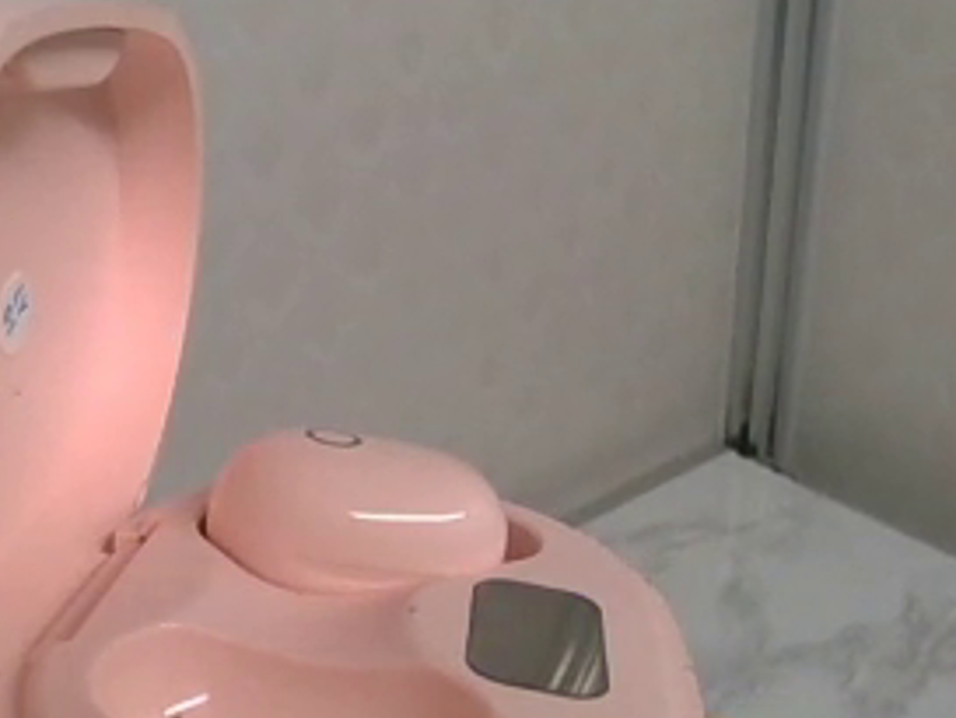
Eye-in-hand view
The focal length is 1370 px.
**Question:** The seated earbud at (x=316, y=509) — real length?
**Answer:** It measures roughly 2.0 cm.

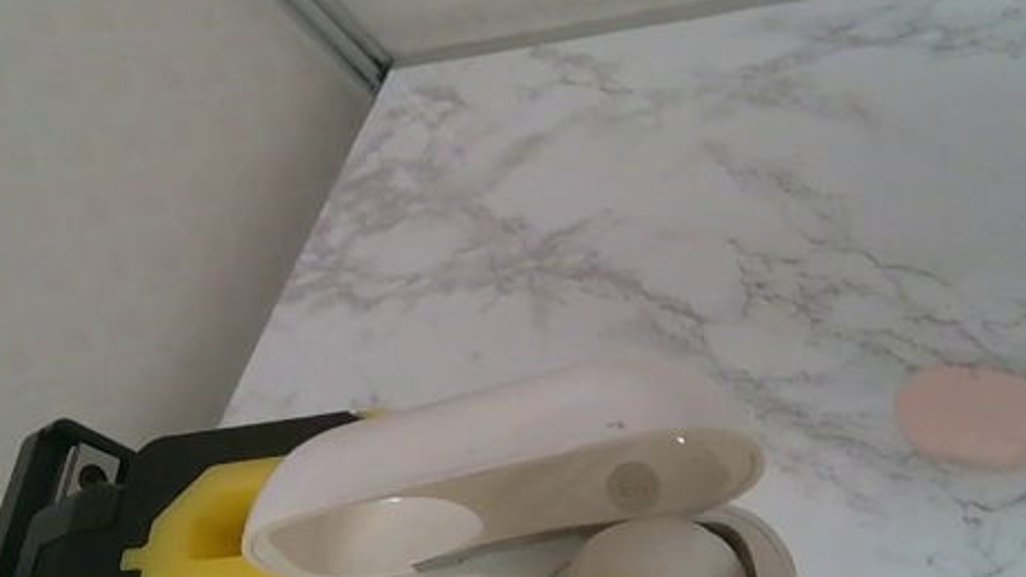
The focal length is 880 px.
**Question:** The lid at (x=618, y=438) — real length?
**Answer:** It measures roughly 5.7 cm.

